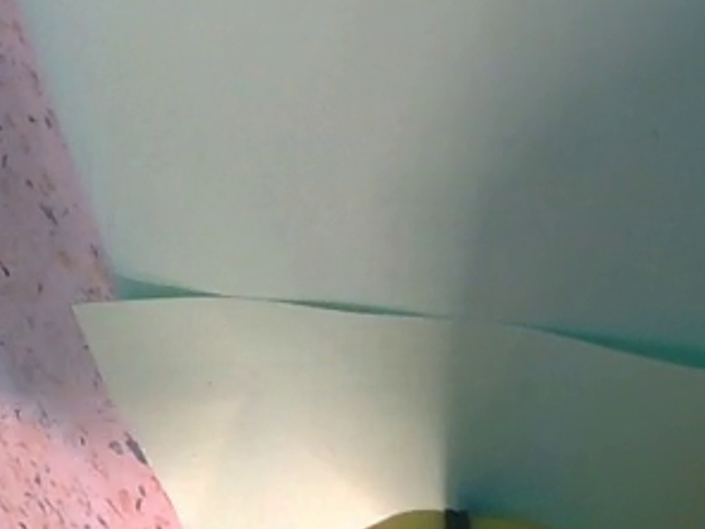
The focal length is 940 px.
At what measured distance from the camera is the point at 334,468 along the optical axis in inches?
4.20

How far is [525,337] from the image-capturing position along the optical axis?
0.079m

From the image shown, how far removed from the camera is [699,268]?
0.064 meters

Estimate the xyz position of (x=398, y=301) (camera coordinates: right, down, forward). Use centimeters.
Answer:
(0.5, 0.3, 8.8)

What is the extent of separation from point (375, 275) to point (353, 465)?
2.6 centimetres

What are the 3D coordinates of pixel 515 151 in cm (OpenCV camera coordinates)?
(1.3, -0.9, 7.1)

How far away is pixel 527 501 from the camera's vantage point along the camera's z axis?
3.42 inches

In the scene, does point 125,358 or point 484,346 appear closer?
point 484,346

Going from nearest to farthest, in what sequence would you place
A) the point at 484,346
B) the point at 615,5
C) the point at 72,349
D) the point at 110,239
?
the point at 615,5 → the point at 484,346 → the point at 110,239 → the point at 72,349

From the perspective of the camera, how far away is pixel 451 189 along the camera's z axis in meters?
0.077

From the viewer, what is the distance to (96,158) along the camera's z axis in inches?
4.52

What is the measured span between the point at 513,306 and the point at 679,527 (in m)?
0.023

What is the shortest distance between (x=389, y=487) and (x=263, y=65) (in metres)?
0.046

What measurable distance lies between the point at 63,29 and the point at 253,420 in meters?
0.050

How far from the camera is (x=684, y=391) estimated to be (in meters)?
0.069

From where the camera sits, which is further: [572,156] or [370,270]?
[370,270]

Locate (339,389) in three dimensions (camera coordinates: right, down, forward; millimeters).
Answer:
(-1, 13, 100)

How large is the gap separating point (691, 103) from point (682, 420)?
0.025 metres

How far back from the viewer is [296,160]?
0.294 feet

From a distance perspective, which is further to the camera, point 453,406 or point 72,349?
point 72,349

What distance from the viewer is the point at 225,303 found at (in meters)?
0.108

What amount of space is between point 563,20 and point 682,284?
0.068ft

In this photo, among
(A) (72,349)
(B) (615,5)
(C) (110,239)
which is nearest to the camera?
(B) (615,5)
